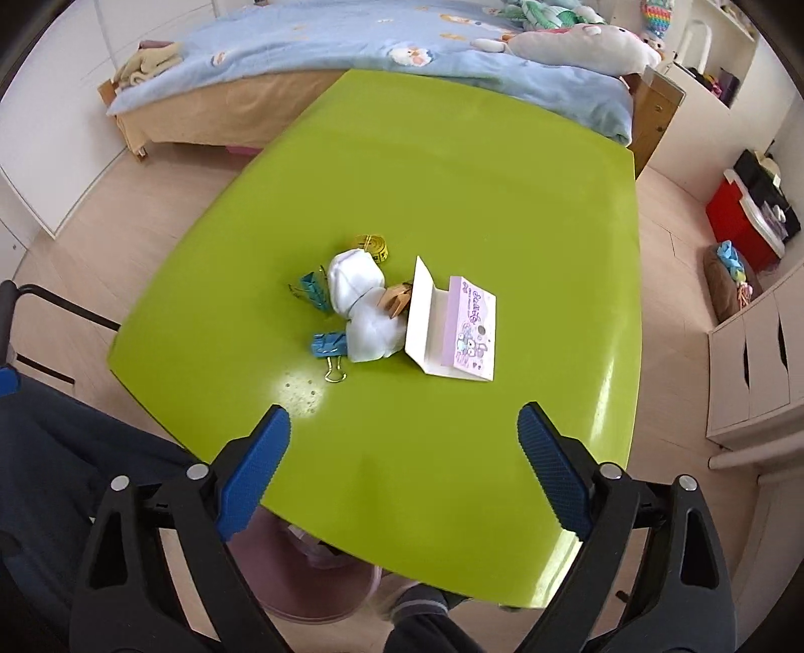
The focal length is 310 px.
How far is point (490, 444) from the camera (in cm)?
18.0
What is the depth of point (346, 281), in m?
0.176
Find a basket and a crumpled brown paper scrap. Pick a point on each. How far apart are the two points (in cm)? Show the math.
Basket: at (307, 583), depth: about 34.5 cm
Crumpled brown paper scrap: at (397, 300), depth: about 16.7 cm
Difference in the image plane: about 44.7 cm
Depth difference = 34.5 - 16.7 = 17.8 cm
Total distance = sqrt(difference in the image plane^2 + depth difference^2) = sqrt(44.7^2 + 17.8^2) = 48.1 cm
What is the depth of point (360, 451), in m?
0.177
